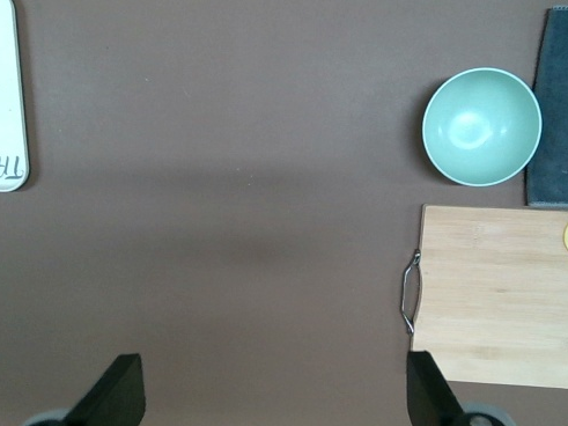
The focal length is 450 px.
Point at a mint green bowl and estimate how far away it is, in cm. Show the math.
Location: (481, 127)
Endpoints: (422, 127), (540, 127)
Span in the image = 540 - 422 = 118 px
True span ~ 13.2 cm
Depth = focal length * true span / span in the image = 450 * 13.2 / 118 = 50.3 cm
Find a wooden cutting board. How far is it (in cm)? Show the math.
Location: (513, 309)
Endpoints: (539, 386), (550, 209)
Span in the image = sqrt((550 - 539)**2 + (386 - 209)**2) = 177 px
True span ~ 23.7 cm
Depth = focal length * true span / span in the image = 450 * 23.7 / 177 = 60.3 cm
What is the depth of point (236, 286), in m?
0.60
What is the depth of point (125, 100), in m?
0.57
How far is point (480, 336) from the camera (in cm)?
58.3
